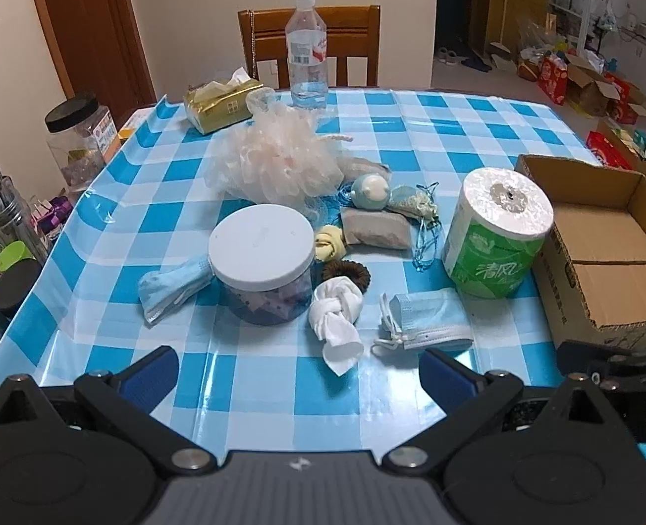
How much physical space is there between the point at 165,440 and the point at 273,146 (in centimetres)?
37.0

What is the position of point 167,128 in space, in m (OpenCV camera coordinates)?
(-0.300, -0.263, 0.641)

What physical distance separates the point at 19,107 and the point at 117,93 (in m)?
1.085

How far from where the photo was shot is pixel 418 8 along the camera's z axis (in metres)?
1.733

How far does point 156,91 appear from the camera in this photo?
2067 mm

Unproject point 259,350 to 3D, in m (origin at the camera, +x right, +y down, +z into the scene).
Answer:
(-0.059, 0.082, 0.337)

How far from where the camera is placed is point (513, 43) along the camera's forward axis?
2975 mm

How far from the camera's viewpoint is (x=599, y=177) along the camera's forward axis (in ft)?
1.363

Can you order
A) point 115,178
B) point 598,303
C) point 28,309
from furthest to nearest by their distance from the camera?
point 115,178 > point 598,303 > point 28,309

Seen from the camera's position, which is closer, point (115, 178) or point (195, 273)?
point (195, 273)

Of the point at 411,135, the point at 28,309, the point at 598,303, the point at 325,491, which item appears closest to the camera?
the point at 325,491

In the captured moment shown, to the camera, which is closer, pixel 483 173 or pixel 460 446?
pixel 460 446

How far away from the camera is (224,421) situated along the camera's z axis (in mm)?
290

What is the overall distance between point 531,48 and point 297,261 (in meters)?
3.981

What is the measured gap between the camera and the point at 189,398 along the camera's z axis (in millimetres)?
303

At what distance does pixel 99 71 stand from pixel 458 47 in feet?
11.060

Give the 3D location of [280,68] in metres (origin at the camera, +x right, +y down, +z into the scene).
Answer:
(-0.118, -0.564, 0.967)

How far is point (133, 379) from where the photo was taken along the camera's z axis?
0.103 metres

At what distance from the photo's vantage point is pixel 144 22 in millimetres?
1686

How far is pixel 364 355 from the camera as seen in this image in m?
0.332

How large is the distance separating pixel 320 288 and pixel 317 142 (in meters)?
0.187

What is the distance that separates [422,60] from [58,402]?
2.409 m

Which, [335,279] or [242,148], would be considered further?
[242,148]
